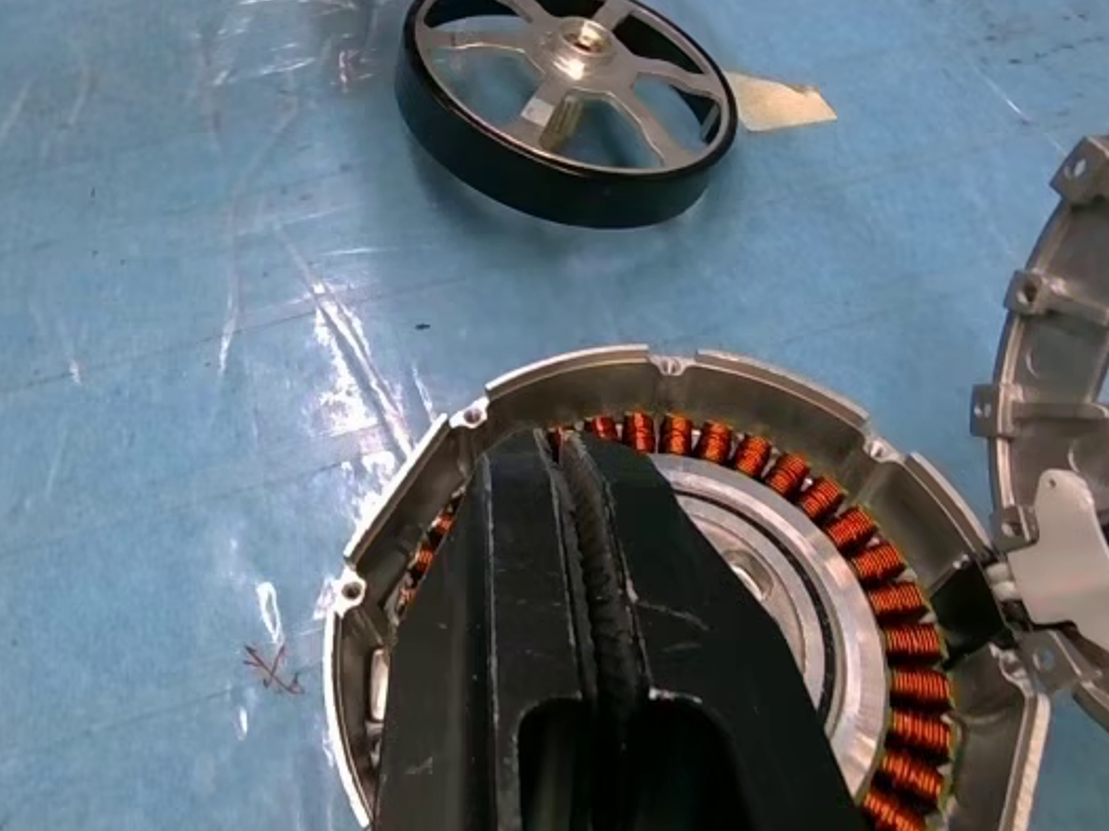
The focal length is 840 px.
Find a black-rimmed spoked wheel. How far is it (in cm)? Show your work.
Position in the image: (618, 121)
Edges: (403, 45), (723, 152)
Size in the image = √((723 − 403)² + (152 − 45)²) = 337 px
True size ≈ 8.2 cm
Depth = focal length × true size / size in the image = 840 × 8.2 / 337 = 20.4 cm
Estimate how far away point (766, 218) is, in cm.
20.4
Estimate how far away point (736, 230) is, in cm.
20.2
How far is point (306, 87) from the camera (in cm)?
25.0
